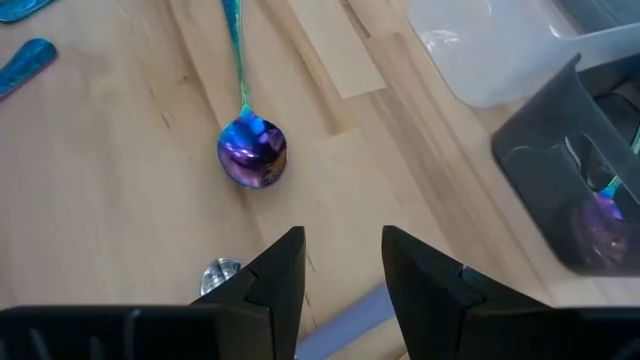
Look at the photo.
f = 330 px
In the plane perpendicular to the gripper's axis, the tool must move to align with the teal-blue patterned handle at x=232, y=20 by 7.8 centimeters to the left and 8.5 centimeters up.
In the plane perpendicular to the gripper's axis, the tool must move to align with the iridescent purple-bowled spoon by 4.9 centimeters to the left and 0.9 centimeters up.
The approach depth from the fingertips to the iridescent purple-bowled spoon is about 9.2 centimeters.
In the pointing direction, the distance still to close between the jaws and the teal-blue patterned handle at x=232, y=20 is 18.6 centimeters.
